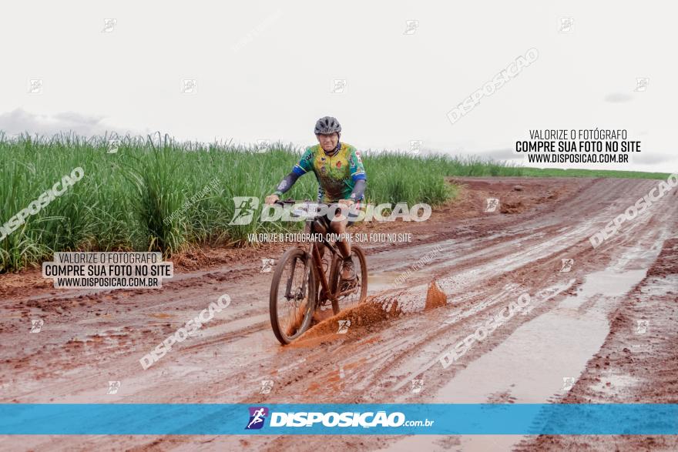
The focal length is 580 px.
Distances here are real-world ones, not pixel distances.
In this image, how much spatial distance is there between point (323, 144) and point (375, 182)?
1222 centimetres

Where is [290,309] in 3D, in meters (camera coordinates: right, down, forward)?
(-0.53, 0.91, 6.27)

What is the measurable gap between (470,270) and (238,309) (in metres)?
4.58

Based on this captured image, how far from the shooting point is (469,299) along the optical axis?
816 centimetres

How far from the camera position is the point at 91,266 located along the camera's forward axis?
354 inches

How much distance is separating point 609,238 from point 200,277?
1016 cm

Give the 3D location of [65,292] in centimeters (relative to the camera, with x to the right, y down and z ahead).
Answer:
(-376, 91, 799)

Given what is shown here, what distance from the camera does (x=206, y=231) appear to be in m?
11.1

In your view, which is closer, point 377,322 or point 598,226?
point 377,322

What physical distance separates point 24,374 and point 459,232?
1206 cm

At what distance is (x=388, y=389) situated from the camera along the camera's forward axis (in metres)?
4.72

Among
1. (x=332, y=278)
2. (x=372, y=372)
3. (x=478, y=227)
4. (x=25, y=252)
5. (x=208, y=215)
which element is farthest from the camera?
(x=478, y=227)

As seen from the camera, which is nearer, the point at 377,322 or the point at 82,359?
the point at 82,359

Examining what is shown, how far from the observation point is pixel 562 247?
41.8 feet

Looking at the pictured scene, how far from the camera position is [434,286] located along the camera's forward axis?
8023 mm

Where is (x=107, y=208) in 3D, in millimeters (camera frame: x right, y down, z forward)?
(-3871, -296, 9703)

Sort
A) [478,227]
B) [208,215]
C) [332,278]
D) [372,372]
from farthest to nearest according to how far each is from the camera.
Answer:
1. [478,227]
2. [208,215]
3. [332,278]
4. [372,372]

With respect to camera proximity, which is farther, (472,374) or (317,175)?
(317,175)

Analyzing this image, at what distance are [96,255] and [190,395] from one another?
5644mm

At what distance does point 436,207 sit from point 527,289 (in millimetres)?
11493

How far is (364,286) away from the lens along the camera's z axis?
7.90 m

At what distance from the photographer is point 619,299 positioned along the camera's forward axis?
8.17 metres

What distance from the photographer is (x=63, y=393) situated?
4.59 meters
